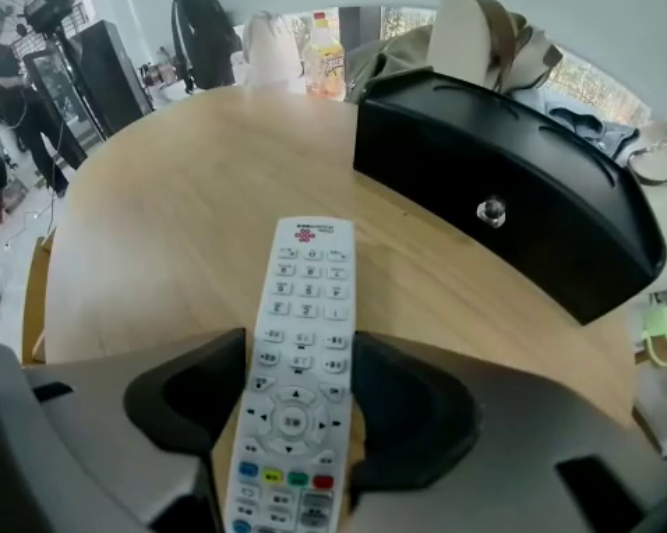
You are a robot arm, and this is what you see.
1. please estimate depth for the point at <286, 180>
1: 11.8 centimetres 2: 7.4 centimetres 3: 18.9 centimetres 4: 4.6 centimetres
3
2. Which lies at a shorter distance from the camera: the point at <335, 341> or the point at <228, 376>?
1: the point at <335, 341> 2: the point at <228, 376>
2
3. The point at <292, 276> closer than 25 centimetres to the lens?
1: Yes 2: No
1
